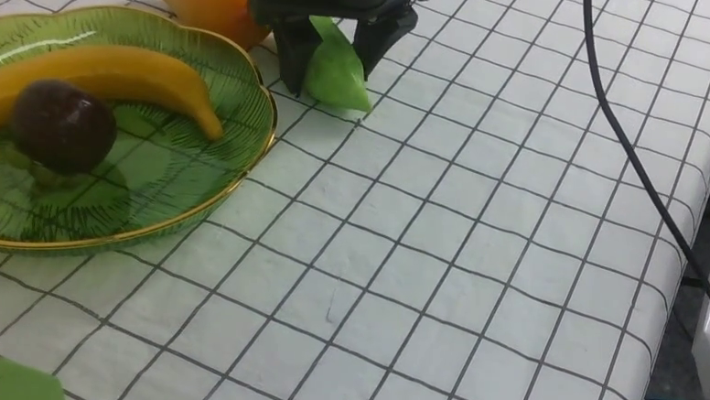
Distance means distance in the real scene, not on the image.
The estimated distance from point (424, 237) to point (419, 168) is 7.4 centimetres.
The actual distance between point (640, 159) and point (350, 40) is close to 25.4 centimetres.
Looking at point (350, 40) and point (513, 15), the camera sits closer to point (350, 40).
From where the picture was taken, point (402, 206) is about 58.8 centimetres away.
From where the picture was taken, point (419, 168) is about 62.0 centimetres away.
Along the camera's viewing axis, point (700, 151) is 66.2 centimetres out.
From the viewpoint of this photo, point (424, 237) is 56.5 centimetres away.
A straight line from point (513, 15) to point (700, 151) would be 23.4 centimetres long.
